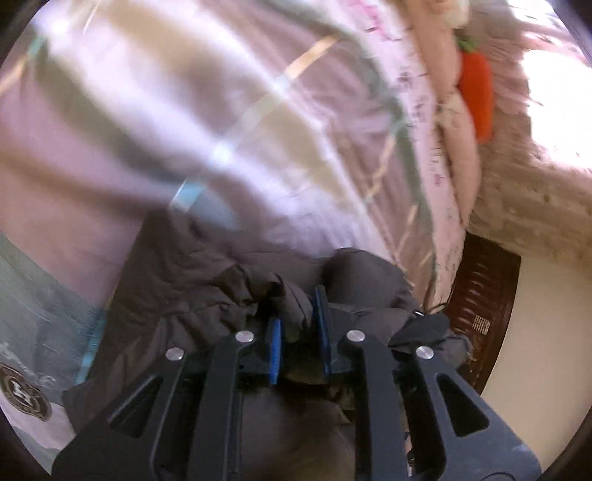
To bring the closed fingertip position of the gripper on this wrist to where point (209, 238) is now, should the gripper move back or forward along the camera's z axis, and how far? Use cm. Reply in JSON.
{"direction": "forward", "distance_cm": 4.1}

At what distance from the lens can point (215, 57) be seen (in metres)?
0.148

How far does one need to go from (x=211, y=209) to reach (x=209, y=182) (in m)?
0.022

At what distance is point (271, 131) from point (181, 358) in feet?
0.667

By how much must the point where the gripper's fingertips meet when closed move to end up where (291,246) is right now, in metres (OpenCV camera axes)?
(-0.004, -0.025, 0.117)

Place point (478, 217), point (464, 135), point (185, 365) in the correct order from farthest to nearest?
point (478, 217) → point (464, 135) → point (185, 365)

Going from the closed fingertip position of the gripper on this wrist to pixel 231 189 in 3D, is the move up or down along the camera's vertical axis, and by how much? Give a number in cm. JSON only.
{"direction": "up", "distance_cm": 7.6}

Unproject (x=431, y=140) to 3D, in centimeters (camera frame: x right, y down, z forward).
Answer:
(39.3, -27.9, 53.2)

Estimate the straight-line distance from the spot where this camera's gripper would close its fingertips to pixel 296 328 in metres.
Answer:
0.033

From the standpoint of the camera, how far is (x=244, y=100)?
178 mm

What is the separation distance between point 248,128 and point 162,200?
0.325 ft

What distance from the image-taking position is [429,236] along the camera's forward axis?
23.63 inches

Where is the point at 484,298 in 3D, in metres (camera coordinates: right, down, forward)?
(1.409, 0.457, 1.216)

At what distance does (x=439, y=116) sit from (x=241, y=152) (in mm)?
759

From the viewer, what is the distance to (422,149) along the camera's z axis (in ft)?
1.577

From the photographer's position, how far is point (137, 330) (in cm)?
12.1

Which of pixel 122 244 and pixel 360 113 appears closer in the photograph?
pixel 122 244

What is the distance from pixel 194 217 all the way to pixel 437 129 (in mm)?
747

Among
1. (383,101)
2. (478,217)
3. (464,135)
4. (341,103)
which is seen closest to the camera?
(341,103)

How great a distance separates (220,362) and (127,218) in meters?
0.137

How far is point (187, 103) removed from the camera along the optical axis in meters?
0.148

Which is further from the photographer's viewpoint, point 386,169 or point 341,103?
point 386,169

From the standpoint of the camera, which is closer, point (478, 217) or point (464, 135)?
point (464, 135)

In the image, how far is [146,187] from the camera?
14.3 centimetres

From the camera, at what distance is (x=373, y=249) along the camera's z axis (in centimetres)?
37.4

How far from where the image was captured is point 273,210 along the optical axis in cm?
22.4

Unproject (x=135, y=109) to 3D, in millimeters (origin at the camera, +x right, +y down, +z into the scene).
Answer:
(-123, -98, 121)
